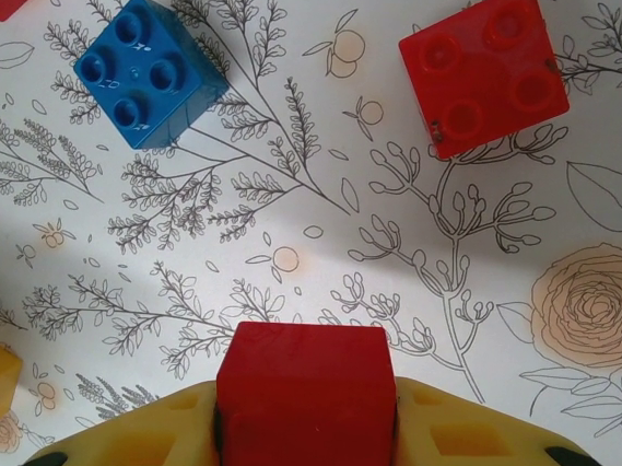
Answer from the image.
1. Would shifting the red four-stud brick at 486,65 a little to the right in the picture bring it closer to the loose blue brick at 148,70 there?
No.
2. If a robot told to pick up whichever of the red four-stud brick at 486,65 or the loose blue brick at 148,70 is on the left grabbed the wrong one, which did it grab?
The red four-stud brick.
